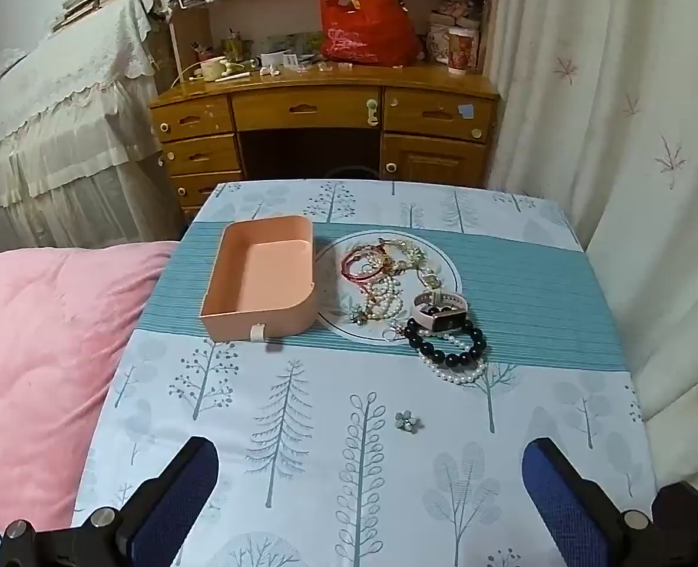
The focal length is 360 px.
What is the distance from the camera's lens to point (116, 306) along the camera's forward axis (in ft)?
2.10

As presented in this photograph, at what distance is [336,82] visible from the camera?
98.8 centimetres

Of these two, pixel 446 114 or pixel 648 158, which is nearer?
pixel 648 158

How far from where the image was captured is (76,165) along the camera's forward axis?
3.715 feet

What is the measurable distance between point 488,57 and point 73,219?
182.8cm

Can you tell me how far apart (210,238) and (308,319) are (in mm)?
257

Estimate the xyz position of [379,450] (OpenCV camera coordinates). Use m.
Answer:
(0.028, 0.158, 0.317)

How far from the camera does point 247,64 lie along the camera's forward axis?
1200 mm

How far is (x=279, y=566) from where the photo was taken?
24.1 cm

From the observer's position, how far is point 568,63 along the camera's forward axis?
1.794 feet

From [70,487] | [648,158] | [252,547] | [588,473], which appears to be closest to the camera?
[252,547]

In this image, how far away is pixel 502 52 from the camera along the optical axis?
0.88 m

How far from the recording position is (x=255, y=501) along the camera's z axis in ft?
0.94

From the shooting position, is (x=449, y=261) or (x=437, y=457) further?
(x=449, y=261)

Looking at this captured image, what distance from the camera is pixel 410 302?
0.45 meters

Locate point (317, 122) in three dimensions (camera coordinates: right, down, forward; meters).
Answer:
(-0.104, -0.526, 1.095)

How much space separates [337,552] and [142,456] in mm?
231

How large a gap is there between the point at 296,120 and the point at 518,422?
1.09 metres

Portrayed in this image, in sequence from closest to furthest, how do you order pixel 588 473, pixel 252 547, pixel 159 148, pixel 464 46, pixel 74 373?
pixel 252 547 < pixel 588 473 < pixel 74 373 < pixel 464 46 < pixel 159 148

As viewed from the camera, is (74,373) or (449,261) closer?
(449,261)

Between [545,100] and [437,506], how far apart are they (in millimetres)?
779

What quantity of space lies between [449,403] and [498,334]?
11.4 centimetres

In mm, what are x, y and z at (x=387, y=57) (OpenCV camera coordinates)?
(117, -781, 1061)
